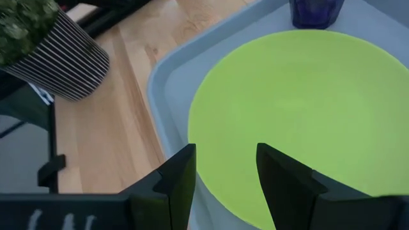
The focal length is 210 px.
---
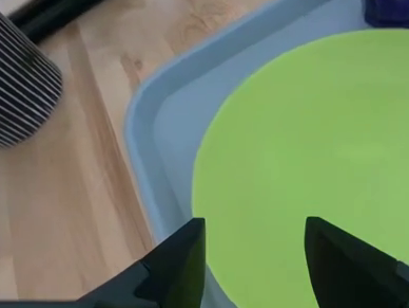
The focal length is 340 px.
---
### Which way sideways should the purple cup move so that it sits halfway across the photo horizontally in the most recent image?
left

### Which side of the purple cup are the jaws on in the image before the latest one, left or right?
left

